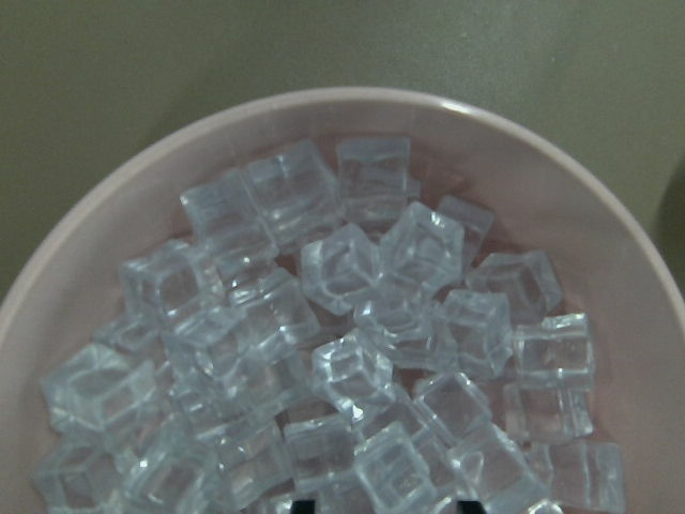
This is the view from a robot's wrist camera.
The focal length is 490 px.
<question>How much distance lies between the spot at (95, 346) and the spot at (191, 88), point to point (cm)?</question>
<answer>12.5 centimetres</answer>
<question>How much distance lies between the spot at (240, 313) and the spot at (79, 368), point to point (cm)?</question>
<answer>4.9 centimetres</answer>
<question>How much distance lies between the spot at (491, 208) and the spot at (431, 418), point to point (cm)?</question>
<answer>7.8 centimetres</answer>
